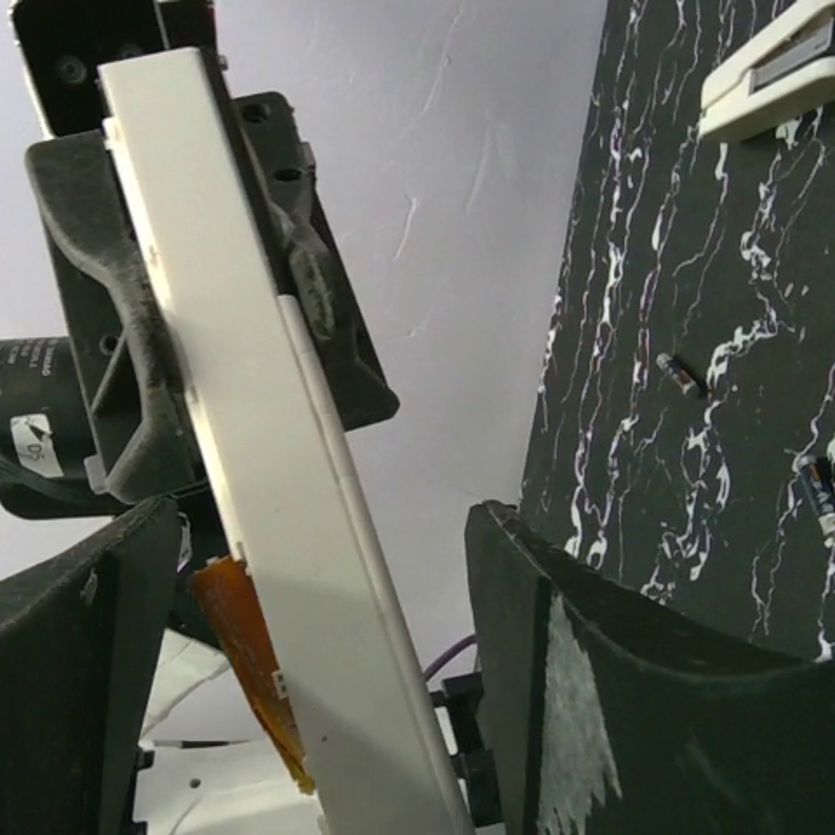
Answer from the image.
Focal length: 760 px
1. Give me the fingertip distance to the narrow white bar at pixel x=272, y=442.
It measures 3.1 cm.
